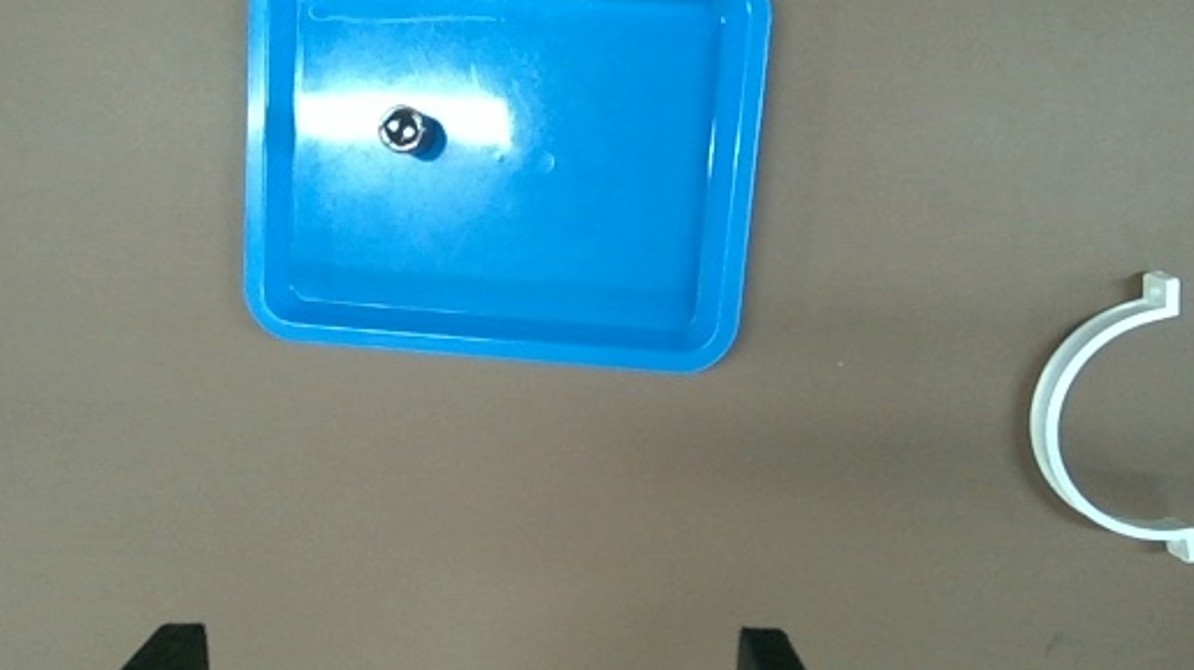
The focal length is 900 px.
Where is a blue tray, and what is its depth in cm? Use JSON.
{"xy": [555, 214], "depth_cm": 61.2}
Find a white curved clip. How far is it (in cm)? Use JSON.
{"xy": [1158, 304], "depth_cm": 57.5}
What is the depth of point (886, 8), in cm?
57.5
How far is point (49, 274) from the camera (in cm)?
64.2
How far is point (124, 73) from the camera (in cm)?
61.4
